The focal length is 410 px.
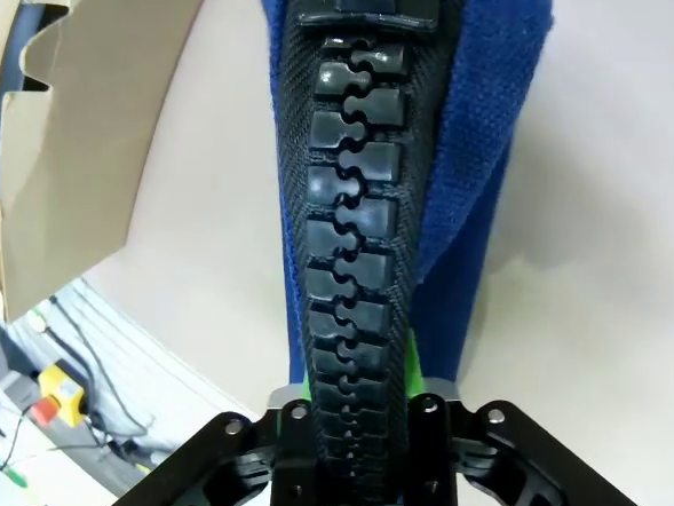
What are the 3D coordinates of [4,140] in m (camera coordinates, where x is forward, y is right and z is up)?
(0.098, -0.104, 0.036)

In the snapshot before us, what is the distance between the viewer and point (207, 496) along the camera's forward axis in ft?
0.27

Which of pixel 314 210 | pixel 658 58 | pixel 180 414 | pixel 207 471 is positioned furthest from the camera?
pixel 180 414

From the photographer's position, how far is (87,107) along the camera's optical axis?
0.12 meters

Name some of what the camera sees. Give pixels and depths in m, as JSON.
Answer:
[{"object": "chunky black zip", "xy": [356, 236], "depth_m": 0.060}]

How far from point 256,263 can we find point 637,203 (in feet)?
0.53

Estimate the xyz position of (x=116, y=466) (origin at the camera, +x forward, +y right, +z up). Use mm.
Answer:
(571, -371, -357)

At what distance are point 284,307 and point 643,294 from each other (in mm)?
158

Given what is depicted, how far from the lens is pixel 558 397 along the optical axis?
0.546ft

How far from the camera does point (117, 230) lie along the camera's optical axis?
191 millimetres

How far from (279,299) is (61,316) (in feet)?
1.43

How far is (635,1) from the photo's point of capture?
0.10 meters

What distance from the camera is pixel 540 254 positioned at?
5.73 inches

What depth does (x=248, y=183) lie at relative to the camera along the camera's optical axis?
170mm

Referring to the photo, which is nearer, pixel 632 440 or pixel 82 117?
pixel 82 117

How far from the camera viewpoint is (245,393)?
0.23 metres

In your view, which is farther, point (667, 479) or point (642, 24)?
point (667, 479)
